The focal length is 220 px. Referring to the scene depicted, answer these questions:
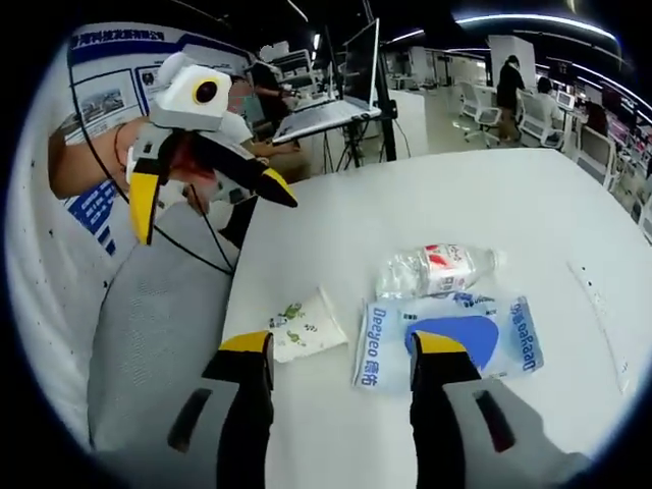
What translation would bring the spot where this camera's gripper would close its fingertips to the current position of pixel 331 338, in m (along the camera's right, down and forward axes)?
(-0.017, 0.046, 0.070)

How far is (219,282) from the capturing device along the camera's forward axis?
0.333 metres

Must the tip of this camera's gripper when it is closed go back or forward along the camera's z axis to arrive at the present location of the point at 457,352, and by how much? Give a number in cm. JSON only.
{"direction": "back", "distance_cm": 5.7}

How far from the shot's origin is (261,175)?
7.65 inches

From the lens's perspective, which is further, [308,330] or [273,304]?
[273,304]

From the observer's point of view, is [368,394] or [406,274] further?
[406,274]

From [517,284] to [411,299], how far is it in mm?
165

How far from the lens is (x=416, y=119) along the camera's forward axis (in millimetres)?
1669

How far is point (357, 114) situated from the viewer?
0.436 meters

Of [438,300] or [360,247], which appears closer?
[438,300]

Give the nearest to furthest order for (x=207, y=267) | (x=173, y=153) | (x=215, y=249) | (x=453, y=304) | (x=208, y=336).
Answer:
1. (x=173, y=153)
2. (x=453, y=304)
3. (x=208, y=336)
4. (x=207, y=267)
5. (x=215, y=249)

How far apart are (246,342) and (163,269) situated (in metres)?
0.269

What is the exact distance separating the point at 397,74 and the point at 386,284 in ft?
18.630

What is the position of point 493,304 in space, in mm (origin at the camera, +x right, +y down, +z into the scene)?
(193, 83, 204)

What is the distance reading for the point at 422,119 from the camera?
5.471ft

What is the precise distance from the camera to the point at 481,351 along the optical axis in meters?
0.168

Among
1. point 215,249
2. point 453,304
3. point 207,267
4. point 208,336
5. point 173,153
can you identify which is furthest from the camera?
point 215,249

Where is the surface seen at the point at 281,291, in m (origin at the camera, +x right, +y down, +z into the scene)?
(-0.081, 0.081, 0.303)

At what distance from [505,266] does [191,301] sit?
481 millimetres

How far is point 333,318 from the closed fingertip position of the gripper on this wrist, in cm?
7.3

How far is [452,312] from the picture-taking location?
218mm

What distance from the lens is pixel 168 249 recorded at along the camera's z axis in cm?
26.4

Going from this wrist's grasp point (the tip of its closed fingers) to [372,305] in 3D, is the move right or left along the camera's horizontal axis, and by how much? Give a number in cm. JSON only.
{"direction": "right", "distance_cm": 2.9}

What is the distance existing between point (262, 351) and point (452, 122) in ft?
13.299

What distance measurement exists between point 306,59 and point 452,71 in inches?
137.01

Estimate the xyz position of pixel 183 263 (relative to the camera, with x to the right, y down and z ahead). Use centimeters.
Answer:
(-24.7, 4.3, 28.2)

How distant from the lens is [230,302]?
11.95 inches
